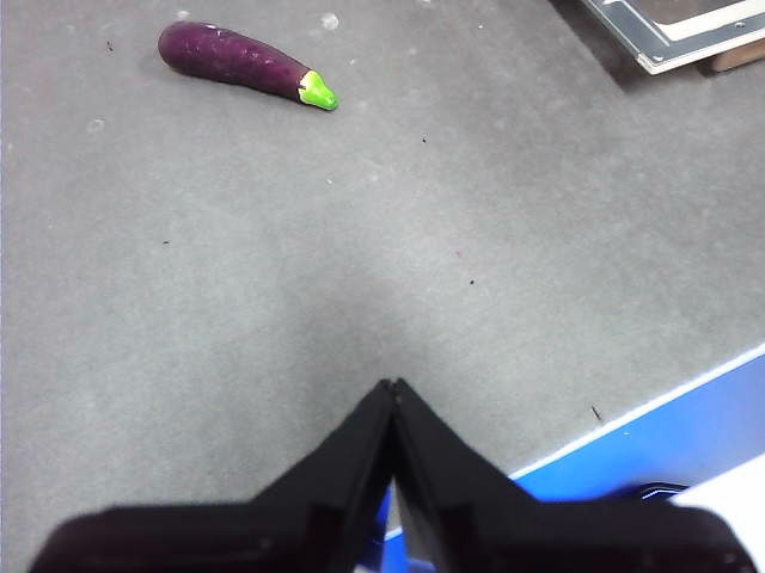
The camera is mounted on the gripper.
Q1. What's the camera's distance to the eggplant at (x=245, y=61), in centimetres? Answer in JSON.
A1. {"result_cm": 44.8}

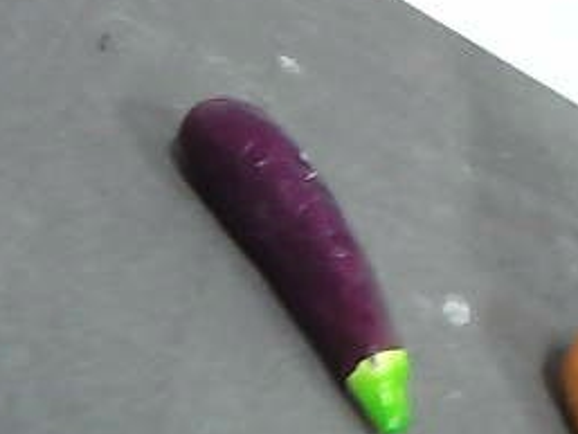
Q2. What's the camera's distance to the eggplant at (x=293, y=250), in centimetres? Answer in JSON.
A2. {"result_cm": 40.5}

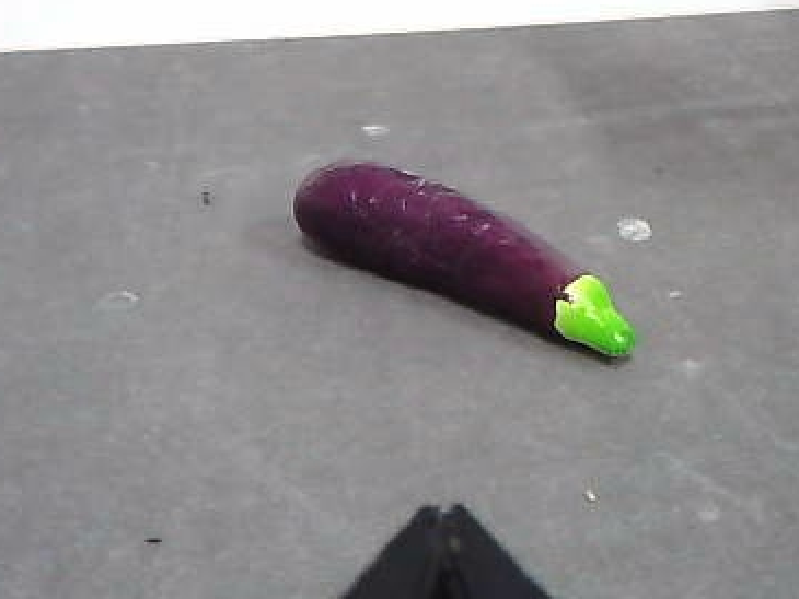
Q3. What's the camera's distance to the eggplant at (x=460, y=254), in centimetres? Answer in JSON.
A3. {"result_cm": 38.7}

